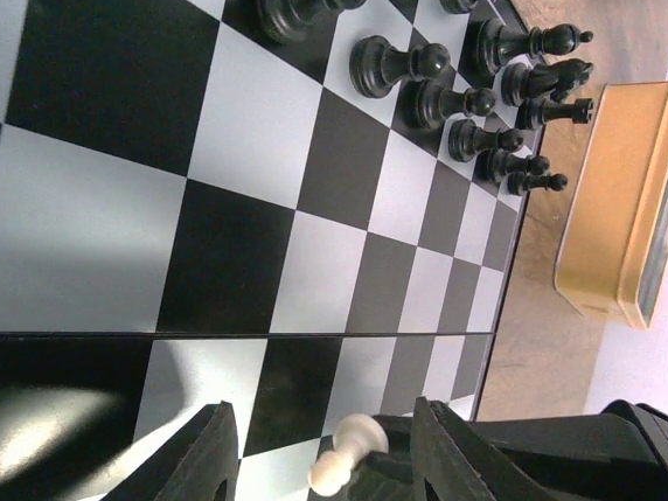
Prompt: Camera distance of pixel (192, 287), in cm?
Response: 9.6 centimetres

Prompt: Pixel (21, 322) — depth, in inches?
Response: 2.8 inches

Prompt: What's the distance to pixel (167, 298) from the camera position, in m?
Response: 0.092 metres

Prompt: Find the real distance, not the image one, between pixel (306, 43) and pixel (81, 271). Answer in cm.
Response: 7.1 centimetres

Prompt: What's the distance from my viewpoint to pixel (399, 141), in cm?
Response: 14.4 centimetres

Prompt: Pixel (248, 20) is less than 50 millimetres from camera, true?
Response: no

